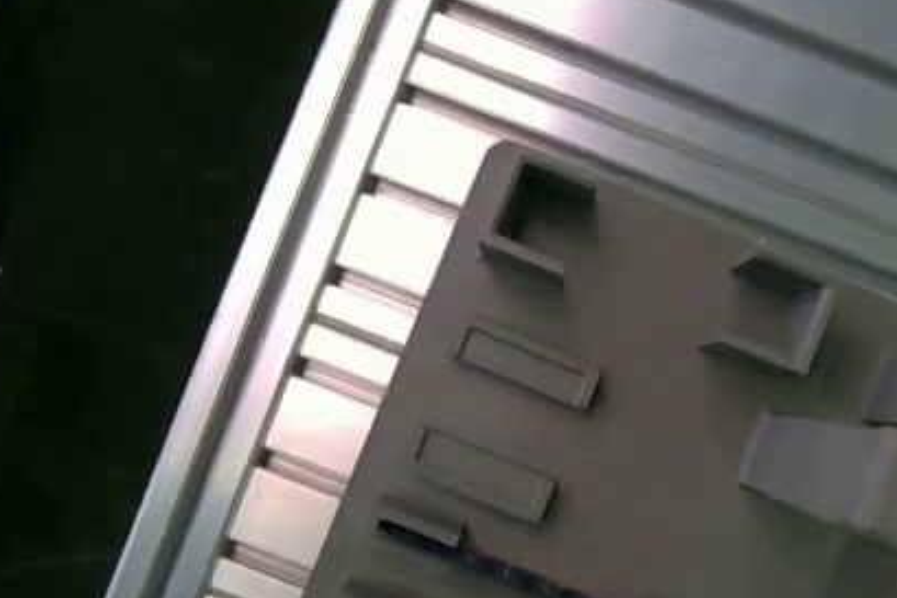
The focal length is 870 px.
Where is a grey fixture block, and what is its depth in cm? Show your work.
Location: (891, 485)
Edge pixels: (844, 527), (887, 429)
Span in the image = √((887 − 844)² + (527 − 429)²) = 107 px
Real span ≈ 2.6 cm
Distance from the camera = focal length × real span / span in the image = 870 × 2.6 / 107 = 21.1 cm
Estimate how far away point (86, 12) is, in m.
1.152
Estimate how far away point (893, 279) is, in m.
0.353
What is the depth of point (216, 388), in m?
0.349
